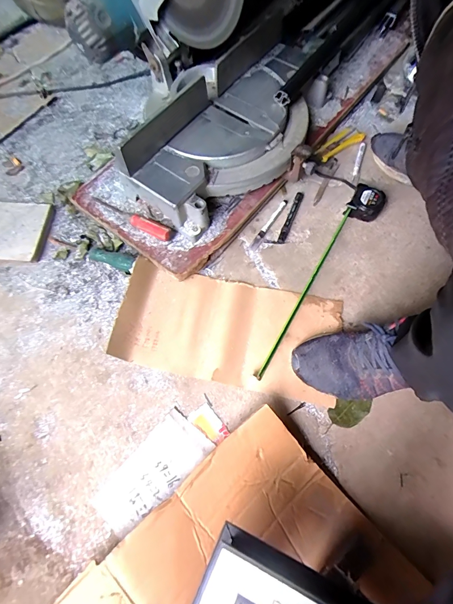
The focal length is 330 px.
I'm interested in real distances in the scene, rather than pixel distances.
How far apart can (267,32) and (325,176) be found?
32.0cm

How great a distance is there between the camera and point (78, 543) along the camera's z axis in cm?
46.4

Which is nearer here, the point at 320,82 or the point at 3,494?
the point at 3,494

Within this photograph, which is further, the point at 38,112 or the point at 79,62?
the point at 79,62

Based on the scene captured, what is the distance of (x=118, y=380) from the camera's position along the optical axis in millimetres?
553

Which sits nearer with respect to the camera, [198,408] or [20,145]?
[198,408]

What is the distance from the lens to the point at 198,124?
2.111 ft

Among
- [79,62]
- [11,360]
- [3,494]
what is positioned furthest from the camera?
[79,62]

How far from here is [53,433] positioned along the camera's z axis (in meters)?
0.521

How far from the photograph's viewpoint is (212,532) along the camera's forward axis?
45.1cm

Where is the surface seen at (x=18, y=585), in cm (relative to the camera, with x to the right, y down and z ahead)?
(-27.1, 36.9, 42.9)

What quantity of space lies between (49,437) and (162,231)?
0.389 meters

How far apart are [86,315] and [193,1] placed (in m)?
0.542

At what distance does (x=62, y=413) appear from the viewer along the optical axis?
532 millimetres

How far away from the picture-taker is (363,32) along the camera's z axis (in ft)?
2.635

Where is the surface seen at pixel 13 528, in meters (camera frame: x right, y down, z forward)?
(-0.298, 0.318, 0.462)

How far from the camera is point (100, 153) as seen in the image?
0.740 metres

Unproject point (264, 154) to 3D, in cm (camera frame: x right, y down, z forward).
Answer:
(7.3, -28.1, 62.7)

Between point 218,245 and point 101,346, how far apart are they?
278 mm

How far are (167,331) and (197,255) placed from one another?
152 mm

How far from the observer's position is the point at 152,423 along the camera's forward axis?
52.9cm

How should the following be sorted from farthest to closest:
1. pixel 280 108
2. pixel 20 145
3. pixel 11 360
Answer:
pixel 20 145 > pixel 280 108 > pixel 11 360

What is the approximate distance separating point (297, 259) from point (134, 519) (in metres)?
0.512
